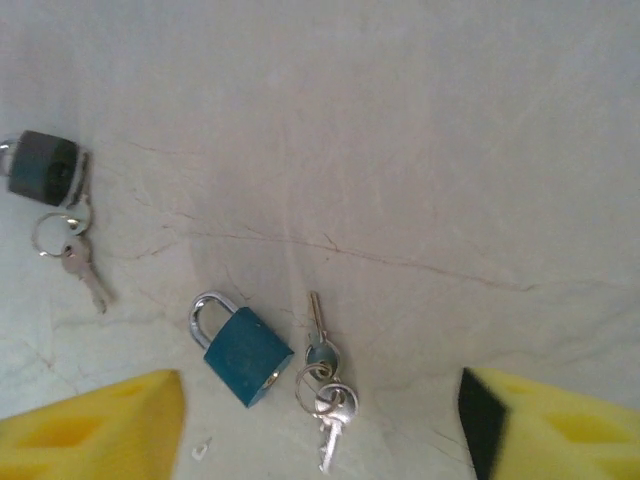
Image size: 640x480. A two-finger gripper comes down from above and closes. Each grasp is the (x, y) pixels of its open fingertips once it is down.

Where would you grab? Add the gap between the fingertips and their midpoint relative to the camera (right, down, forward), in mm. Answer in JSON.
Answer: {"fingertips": [[199, 381], [274, 286]], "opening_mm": 47, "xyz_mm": [-29, 34, 144]}

